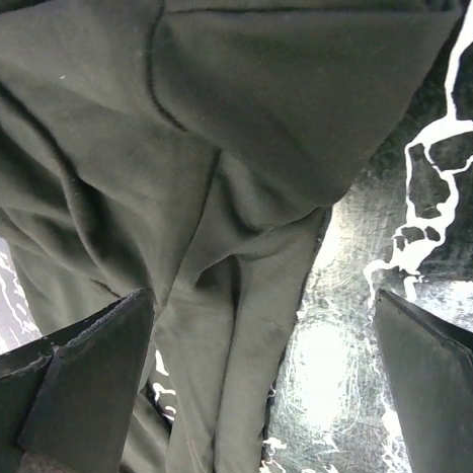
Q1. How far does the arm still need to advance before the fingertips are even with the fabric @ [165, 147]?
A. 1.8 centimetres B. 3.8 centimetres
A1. B. 3.8 centimetres

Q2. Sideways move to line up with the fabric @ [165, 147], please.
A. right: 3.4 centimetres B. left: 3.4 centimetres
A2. B. left: 3.4 centimetres

